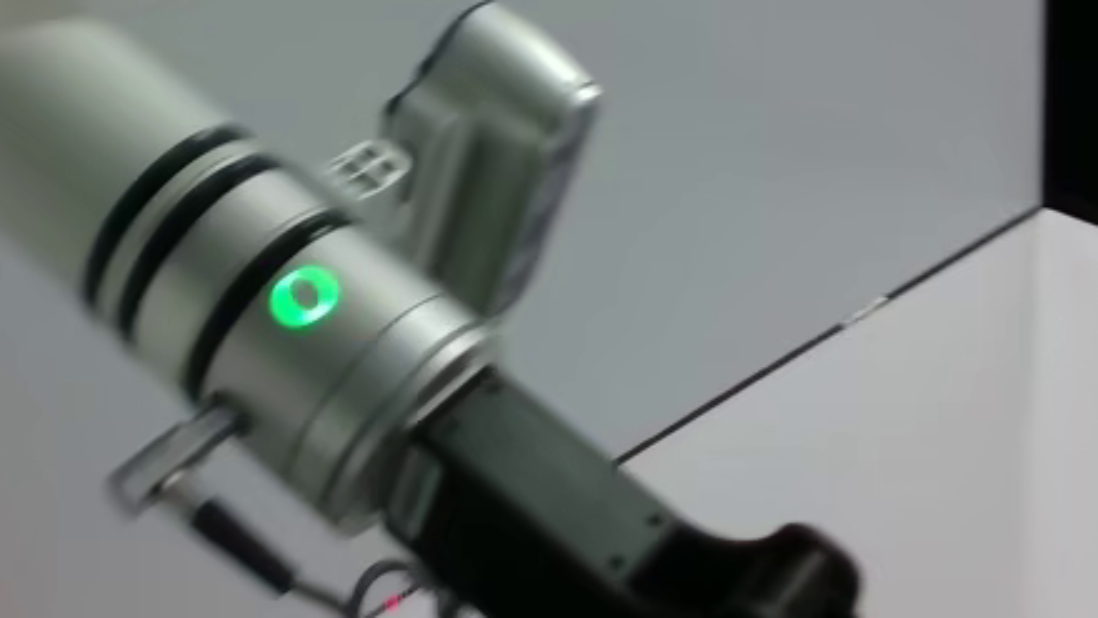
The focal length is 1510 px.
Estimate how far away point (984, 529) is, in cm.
79.9
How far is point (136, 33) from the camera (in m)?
0.644
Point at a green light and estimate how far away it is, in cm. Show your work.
Position in the image: (308, 293)
Opposite edges: (279, 322), (329, 272)
Apparent size = √((329 - 279)² + (322 - 272)²) = 71 px
True size ≈ 1.1 cm
Depth = focal length × true size / apparent size = 1510 × 1.1 / 71 = 23.4 cm
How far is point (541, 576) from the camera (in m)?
0.225
